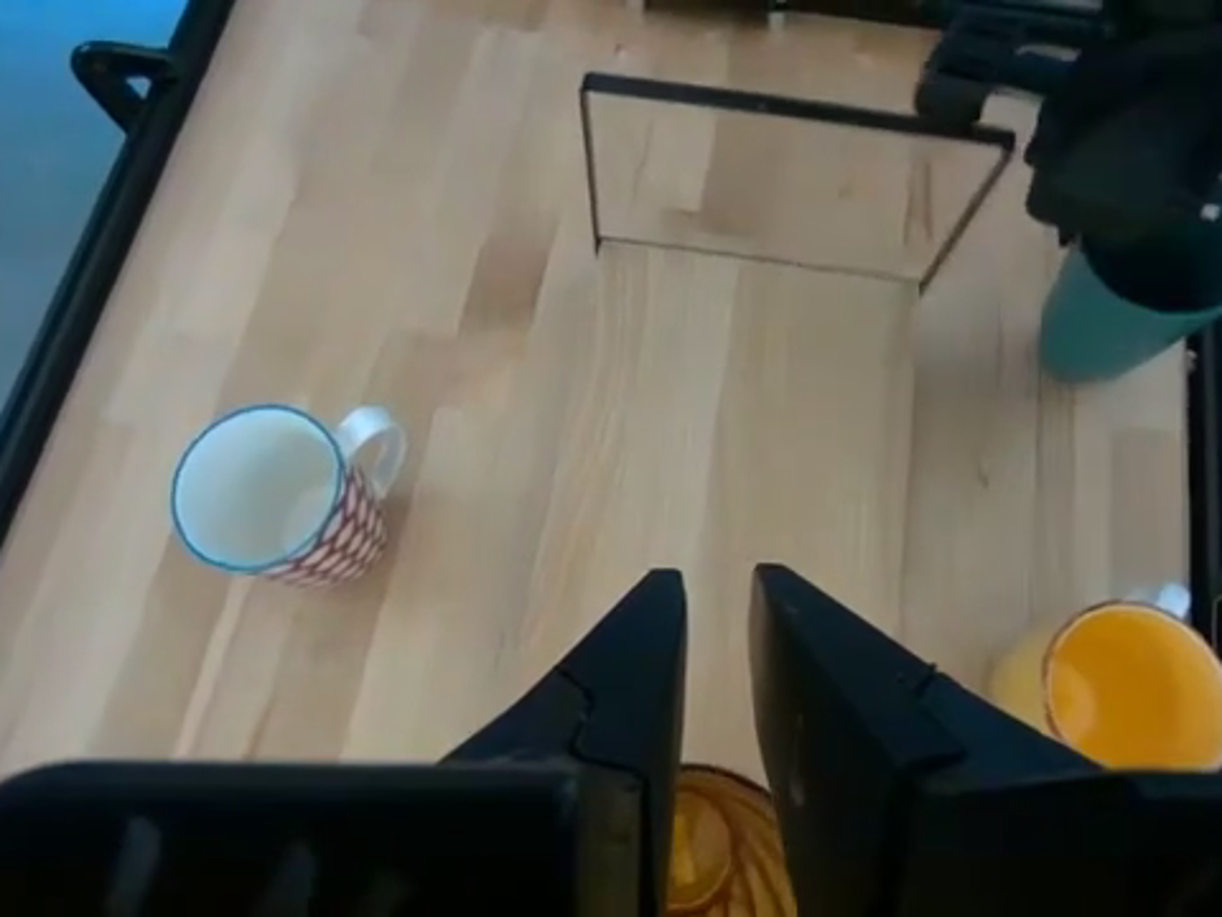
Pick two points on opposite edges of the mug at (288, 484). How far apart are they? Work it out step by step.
Actual span ≈ 8.8 cm
Opposite edges: (288, 406), (288, 582)
Span in the image = 582 - 406 = 176 px
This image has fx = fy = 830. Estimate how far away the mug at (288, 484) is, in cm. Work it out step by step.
Distance = focal length × actual span / span in the image = 830 × 8.8 / 176 = 41.5 cm
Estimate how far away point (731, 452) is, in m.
0.513
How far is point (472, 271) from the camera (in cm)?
55.6
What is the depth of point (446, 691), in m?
0.473
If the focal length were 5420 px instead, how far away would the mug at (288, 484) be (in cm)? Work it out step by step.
Distance = focal length × actual span / span in the image = 5420 × 8.8 / 176 = 271.0 cm
